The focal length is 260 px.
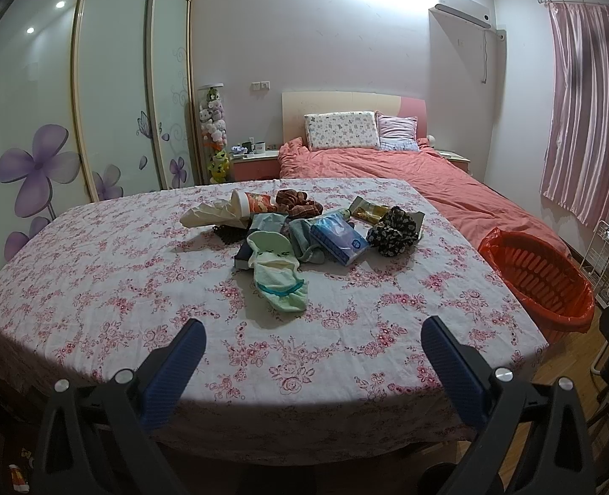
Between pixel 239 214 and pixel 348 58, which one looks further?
pixel 348 58

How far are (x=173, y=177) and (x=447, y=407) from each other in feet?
7.026

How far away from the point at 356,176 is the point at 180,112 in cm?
163.8

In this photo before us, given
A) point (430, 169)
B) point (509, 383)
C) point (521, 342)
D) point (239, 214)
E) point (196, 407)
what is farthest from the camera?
point (430, 169)

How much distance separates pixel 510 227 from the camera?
37.19 inches

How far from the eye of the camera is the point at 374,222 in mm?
450

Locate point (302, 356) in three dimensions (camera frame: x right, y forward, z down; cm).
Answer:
(-0.2, 23.4, 10.4)

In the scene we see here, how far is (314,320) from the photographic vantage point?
0.895 feet

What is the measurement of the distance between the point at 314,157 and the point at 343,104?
77.5 centimetres

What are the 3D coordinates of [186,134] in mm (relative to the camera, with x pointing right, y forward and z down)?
(-1094, 2076, -1038)

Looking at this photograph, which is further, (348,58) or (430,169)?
(348,58)

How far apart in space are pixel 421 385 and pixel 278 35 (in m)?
2.736

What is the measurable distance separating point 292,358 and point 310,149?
2.147m

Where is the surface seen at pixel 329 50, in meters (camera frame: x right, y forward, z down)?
(0.215, 1.978, -1.898)

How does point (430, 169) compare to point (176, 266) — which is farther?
point (430, 169)

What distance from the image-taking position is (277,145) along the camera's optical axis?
2445 mm

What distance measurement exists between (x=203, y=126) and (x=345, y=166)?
1397 mm

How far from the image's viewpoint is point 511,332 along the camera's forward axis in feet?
0.738

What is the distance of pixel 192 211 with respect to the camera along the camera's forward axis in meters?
0.404

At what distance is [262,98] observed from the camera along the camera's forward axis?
2.191m

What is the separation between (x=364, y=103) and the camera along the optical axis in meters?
2.207

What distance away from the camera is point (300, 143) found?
218.2 cm

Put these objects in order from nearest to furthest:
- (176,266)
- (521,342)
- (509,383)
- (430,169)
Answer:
(509,383)
(521,342)
(176,266)
(430,169)
